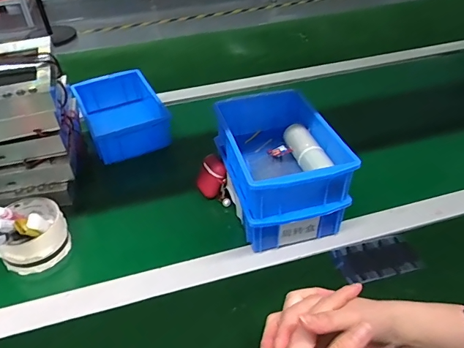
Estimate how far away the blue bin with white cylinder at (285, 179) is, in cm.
56.4
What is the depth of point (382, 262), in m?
0.51
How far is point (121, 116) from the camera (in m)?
0.74
